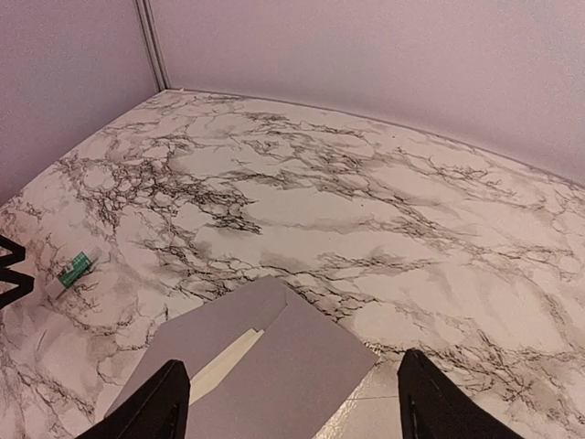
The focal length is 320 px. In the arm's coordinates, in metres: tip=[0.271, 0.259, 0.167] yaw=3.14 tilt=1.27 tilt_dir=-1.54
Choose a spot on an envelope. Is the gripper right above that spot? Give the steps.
Envelope: pixel (305, 365)
Going straight down, the gripper lands at: (306, 434)
Offset right in the image ≈ 0.002 m
Offset up in the image ≈ 0.060 m
Image right, in the arm's axes = (cos(yaw), sin(yaw)) = (cos(3.14), sin(3.14)) = (-1.000, 0.002)
Image up, in the arm's axes = (-sin(yaw), cos(yaw)) = (-0.002, -1.000)
Move = offset right * image right + offset up * image up = 0.002 * (-1.000, 0.002) + 0.060 * (-0.002, -1.000) = (-0.002, -0.060) m
New position = tip + move = (0.271, 0.259) + (-0.002, -0.060) = (0.269, 0.199) m
Distance to move = sqrt((-0.002)^2 + (-0.060)^2) = 0.060 m
Lined up (within 0.02 m)? 0.060 >= 0.02, so no
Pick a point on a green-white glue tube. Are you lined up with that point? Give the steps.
Green-white glue tube: pixel (84, 260)
Going straight down, the gripper lands at: (306, 434)
Offset right in the image ≈ -0.261 m
Offset up in the image ≈ 0.176 m
Image right, in the arm's axes = (cos(yaw), sin(yaw)) = (cos(3.14), sin(3.14)) = (-1.000, 0.002)
Image up, in the arm's axes = (-sin(yaw), cos(yaw)) = (-0.002, -1.000)
Move = offset right * image right + offset up * image up = -0.261 * (-1.000, 0.002) + 0.176 * (-0.002, -1.000) = (0.261, -0.177) m
New position = tip + move = (0.271, 0.259) + (0.261, -0.177) = (0.532, 0.082) m
Distance to move = sqrt(0.261^2 + (-0.177)^2) = 0.315 m
Lined up (within 0.02 m)? 0.315 >= 0.02, so no
